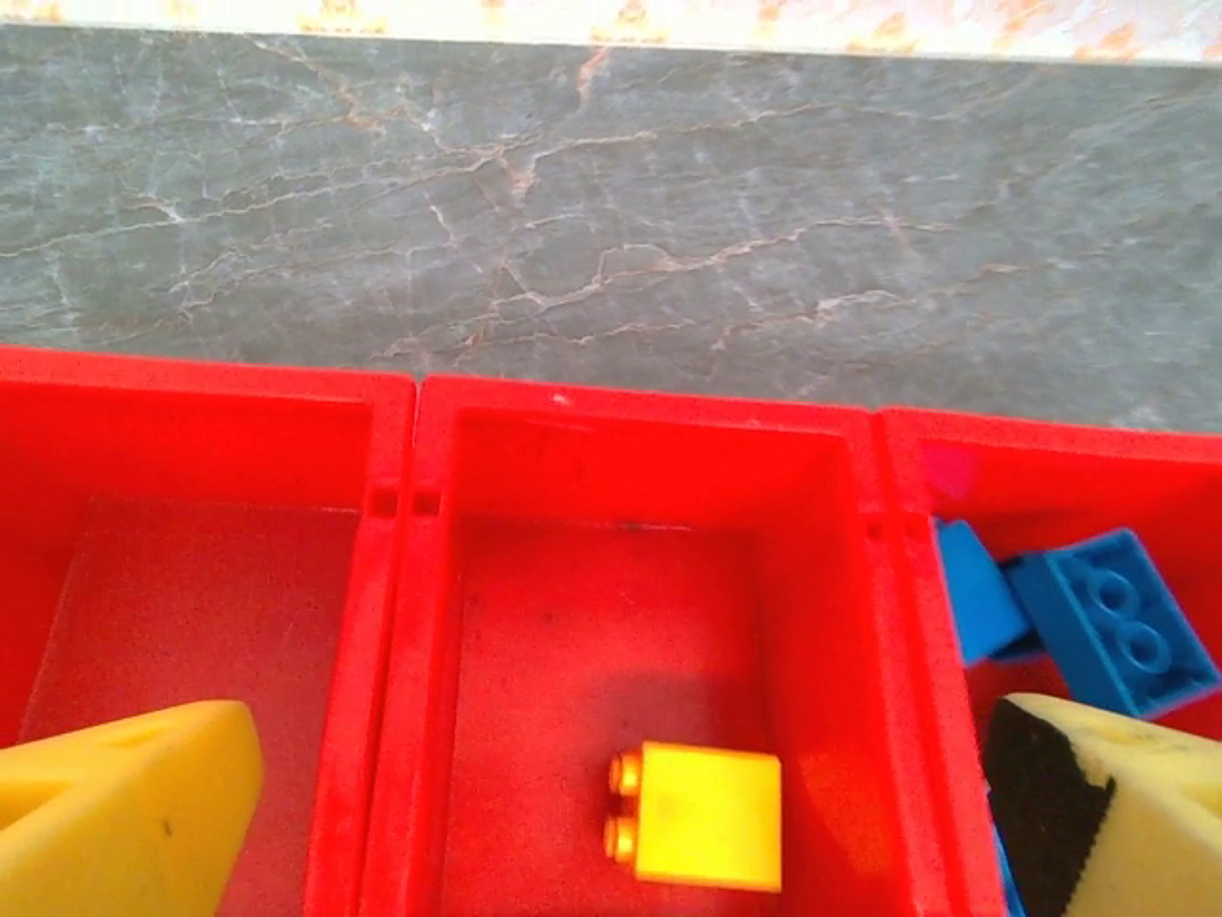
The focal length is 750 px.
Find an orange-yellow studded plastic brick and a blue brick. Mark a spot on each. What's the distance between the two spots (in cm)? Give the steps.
Orange-yellow studded plastic brick: pixel (697, 822), depth: about 19.6 cm
Blue brick: pixel (1131, 658), depth: about 20.6 cm
Gap in the image plane: about 12.8 cm
Depth gap = 20.6 - 19.6 = 1.0 cm
Straight-line distance = sqrt(gap in the image plane^2 + depth gap^2) = sqrt(12.8^2 + 1.0^2) = 12.8 cm
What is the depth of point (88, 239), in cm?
27.9
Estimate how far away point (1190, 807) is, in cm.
6.4
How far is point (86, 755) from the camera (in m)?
0.077
